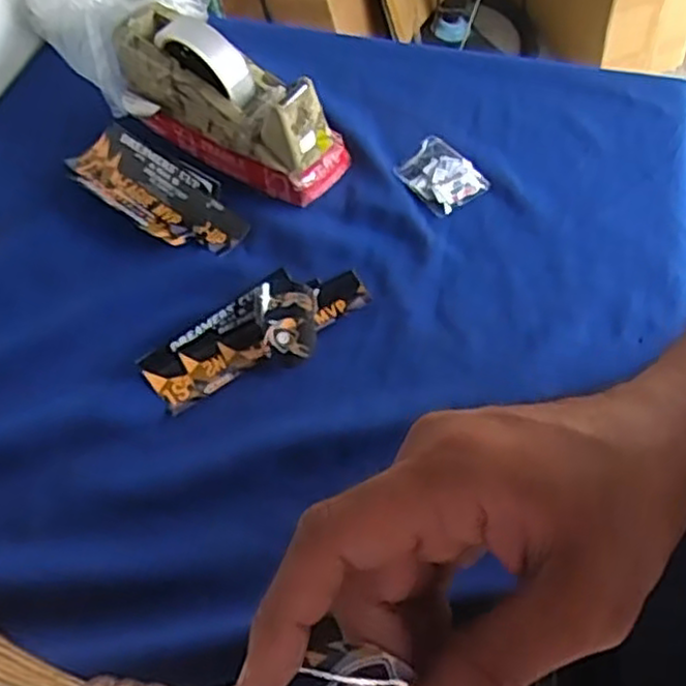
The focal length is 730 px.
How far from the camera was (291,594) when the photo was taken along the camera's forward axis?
0.224 m

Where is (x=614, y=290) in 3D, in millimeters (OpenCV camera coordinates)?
(223, -43, 584)

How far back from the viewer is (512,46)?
5.897ft

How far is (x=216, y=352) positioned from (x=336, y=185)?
0.188 meters

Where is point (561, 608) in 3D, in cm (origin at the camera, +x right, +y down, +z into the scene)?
(6.6, 7.9, 22.6)

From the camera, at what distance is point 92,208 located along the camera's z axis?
669mm

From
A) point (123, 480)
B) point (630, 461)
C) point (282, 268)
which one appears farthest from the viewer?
point (282, 268)

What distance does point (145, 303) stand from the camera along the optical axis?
24.64 inches

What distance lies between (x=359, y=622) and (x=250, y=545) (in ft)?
0.983

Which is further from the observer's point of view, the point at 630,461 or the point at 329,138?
the point at 329,138

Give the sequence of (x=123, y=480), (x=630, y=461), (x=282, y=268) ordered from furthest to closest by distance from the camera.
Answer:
(x=282, y=268), (x=123, y=480), (x=630, y=461)

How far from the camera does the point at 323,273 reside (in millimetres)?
627

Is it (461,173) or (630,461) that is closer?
(630,461)

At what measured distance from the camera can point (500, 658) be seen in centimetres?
22.8

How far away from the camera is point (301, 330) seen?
59.6cm

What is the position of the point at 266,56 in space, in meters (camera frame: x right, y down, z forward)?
(-0.080, -0.302, 0.756)

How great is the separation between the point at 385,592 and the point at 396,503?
3.4 centimetres

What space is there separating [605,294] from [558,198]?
4.13 inches

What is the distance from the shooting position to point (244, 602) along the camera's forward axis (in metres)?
0.507

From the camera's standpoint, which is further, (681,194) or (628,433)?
(681,194)

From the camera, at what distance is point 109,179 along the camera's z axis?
0.697 meters

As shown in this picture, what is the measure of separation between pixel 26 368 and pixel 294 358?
20.9 cm

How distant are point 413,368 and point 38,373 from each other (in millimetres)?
291
